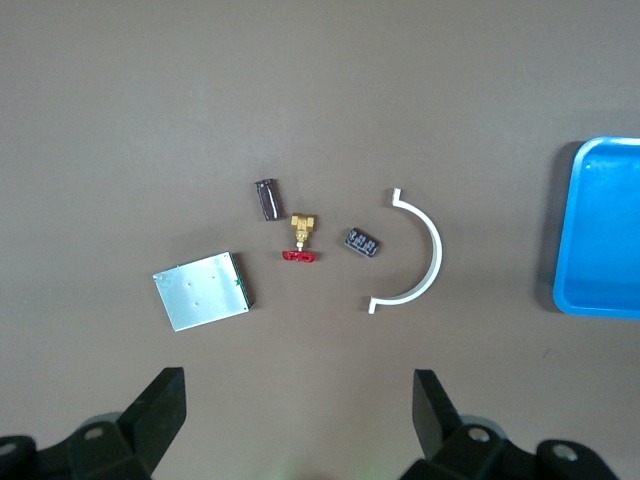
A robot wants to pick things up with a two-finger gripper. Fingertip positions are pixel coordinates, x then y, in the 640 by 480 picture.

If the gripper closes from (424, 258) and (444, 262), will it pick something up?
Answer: Yes

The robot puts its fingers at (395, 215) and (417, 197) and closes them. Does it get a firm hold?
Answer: No

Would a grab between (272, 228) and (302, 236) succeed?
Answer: No

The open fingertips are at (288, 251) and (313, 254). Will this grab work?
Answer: No

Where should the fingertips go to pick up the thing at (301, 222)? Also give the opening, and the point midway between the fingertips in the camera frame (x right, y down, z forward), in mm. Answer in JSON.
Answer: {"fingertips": [[290, 235], [315, 237]], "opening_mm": 40, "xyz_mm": [-32, -12, 610]}

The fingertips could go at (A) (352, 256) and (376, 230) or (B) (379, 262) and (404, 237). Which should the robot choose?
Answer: A

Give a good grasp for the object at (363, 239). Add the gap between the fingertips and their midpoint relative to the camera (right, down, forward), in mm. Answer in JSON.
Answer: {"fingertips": [[352, 254], [370, 228]], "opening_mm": 49, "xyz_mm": [60, -4, 609]}

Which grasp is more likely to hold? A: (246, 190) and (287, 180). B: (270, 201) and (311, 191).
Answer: A

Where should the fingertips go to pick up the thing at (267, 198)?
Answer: [[257, 203], [284, 196]]

